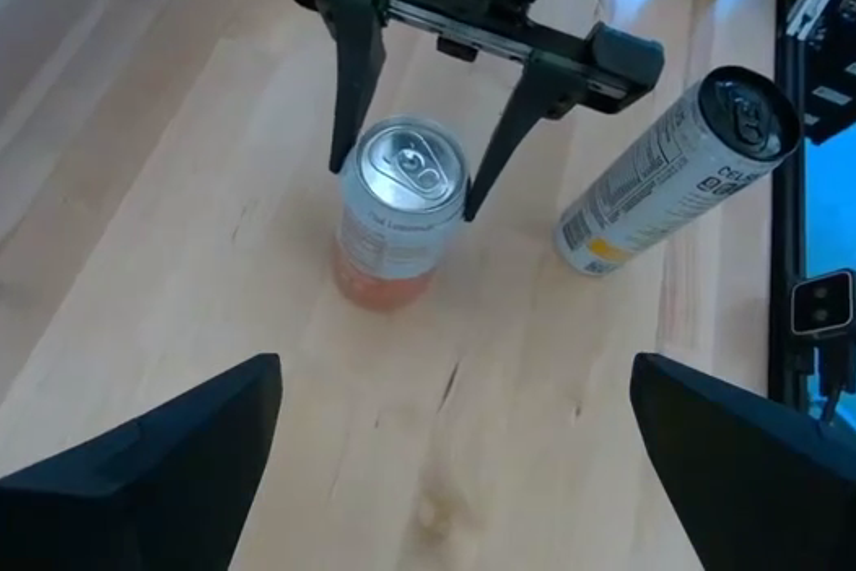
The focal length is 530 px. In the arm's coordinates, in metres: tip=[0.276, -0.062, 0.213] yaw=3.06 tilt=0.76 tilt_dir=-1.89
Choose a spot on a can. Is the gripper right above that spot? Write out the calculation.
Can: pixel (724, 134)
Spot straight below the gripper: (338, 454)
Error right in the image: about 0.159 m
Error up in the image: about 0.134 m
Image right, in the arm's axes = (cos(yaw), sin(yaw)) = (cos(3.06), sin(3.06)) = (-0.997, 0.082)
Image up, in the arm's axes = (-sin(yaw), cos(yaw)) = (-0.082, -0.997)
Move = error right * image right + error up * image up = 0.159 * (-0.997, 0.082) + 0.134 * (-0.082, -0.997) = (-0.170, -0.121) m
Target = tip + move = (0.276, -0.062) + (-0.170, -0.121) = (0.106, -0.183) m
Distance to move = sqrt((-0.170)^2 + (-0.121)^2) = 0.209 m
Lined up (within 0.02 m)? 0.209 >= 0.02, so no
